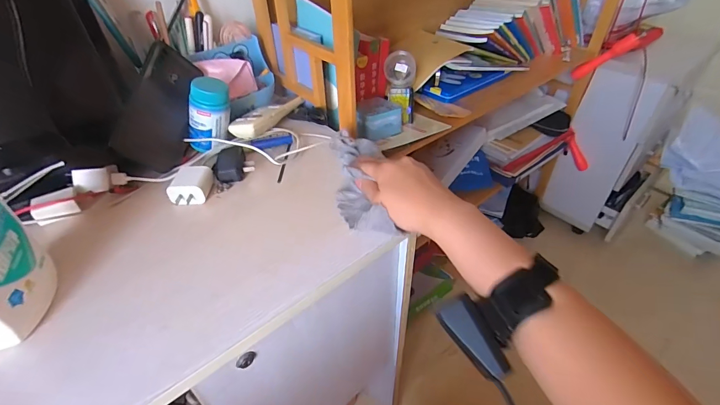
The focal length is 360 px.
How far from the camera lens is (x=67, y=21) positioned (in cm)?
43.5

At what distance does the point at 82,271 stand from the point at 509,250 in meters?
0.417

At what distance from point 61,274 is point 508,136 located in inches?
40.56

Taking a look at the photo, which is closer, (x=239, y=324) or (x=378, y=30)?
(x=239, y=324)

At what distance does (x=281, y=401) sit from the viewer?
1.620 ft

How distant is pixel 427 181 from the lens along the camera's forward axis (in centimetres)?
36.9

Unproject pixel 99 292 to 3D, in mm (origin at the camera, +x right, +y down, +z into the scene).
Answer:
(-255, 88, 357)

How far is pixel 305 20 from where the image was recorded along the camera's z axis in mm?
580

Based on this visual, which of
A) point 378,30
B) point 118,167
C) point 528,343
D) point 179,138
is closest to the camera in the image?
point 528,343

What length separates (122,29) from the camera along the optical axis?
48.6cm

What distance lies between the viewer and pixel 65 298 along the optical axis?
1.140ft

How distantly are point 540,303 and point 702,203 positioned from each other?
128.2 centimetres

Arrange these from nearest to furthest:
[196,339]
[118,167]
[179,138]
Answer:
[196,339] → [118,167] → [179,138]

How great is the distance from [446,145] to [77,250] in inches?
33.59

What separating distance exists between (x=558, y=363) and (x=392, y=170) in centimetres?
22.6

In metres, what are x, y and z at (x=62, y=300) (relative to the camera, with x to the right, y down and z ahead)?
(-0.282, 0.093, 0.345)

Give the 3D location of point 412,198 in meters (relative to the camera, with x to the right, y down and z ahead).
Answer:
(0.053, -0.004, 0.365)

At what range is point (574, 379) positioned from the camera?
26.2 centimetres

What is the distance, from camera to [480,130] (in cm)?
99.6

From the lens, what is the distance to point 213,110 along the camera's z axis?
19.10 inches

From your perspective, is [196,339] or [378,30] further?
[378,30]

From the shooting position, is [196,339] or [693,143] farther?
[693,143]

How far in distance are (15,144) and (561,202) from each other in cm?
144.4
